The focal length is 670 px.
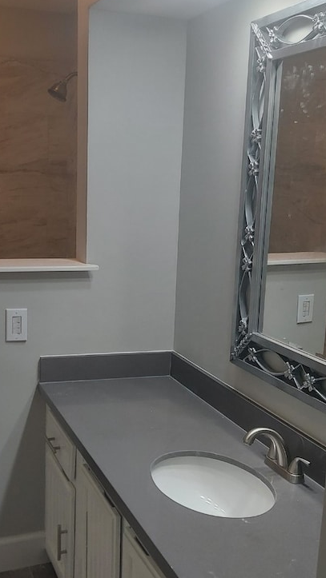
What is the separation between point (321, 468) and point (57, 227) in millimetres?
2682

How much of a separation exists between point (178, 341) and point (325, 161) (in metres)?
1.10

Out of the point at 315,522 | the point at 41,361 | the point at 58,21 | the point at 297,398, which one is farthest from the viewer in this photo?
the point at 58,21

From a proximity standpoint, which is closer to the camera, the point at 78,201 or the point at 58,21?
the point at 78,201

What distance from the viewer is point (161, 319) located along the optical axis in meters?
2.66

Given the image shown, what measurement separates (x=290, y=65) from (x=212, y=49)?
52 cm

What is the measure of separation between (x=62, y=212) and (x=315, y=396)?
2616 mm

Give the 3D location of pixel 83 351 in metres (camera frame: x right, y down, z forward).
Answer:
(-0.30, 0.24, 2.56)

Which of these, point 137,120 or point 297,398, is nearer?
point 297,398

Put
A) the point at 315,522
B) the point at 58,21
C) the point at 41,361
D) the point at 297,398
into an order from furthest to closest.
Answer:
the point at 58,21, the point at 41,361, the point at 297,398, the point at 315,522

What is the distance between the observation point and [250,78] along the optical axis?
2034mm

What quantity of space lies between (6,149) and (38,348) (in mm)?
1824

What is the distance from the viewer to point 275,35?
1.92 m

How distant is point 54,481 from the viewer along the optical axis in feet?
7.84

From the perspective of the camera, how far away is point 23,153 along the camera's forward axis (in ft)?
12.9

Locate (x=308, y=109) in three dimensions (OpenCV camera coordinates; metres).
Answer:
(0.38, -0.47, 1.79)

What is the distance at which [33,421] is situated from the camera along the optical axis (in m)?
2.54

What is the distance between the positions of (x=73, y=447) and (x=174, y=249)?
2.93 ft

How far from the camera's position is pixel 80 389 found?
7.99 feet

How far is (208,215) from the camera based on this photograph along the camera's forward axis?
2367 mm

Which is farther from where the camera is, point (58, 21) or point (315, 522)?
point (58, 21)

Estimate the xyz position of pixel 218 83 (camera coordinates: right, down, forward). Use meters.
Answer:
(0.18, -0.69, 2.28)

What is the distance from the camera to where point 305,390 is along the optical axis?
5.95 ft
